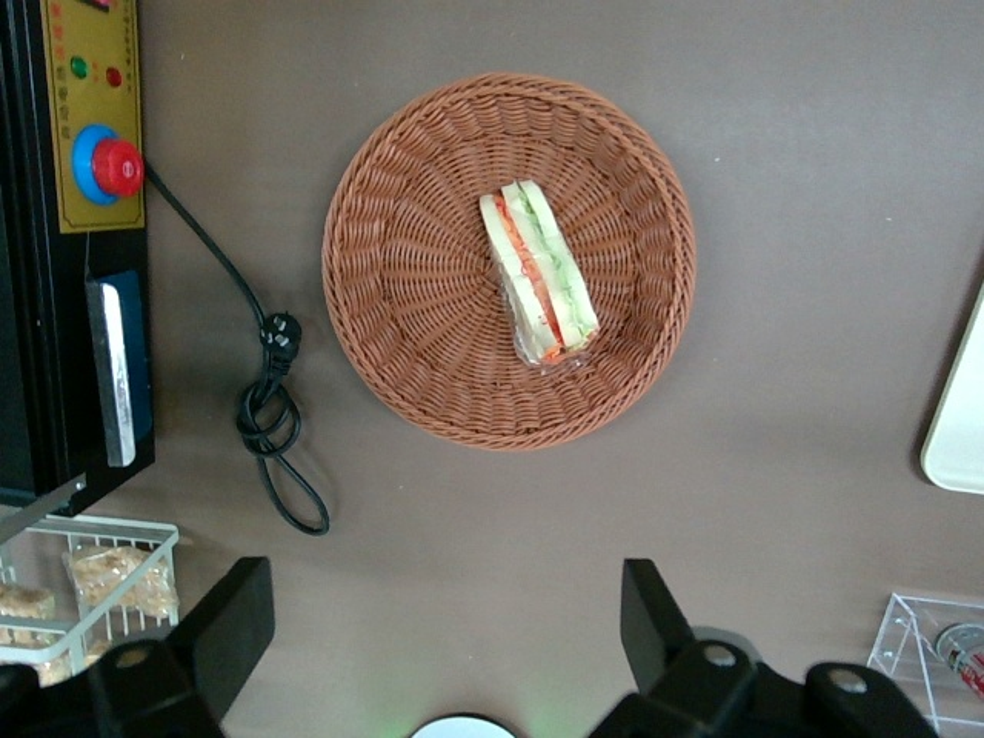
From the gripper, is the sandwich toward the right or left edge of the image?
A: left B: right
-> B
Tell me: right or left, which direction moves the gripper away from the basket at column 408, row 272?
A: left B: right
-> B
Considering only vertical motion in the image, which direction moves the gripper toward the basket at column 408, row 272?
A: down B: up
-> B
Would the fingertips overshoot the level of the sandwich were the gripper moved 13cm forward along its axis?
A: No B: Yes
-> A
Hey, if I nudge the gripper 50cm forward, are the fingertips going to end up short of the basket at column 408, row 272?
A: No B: Yes
-> A
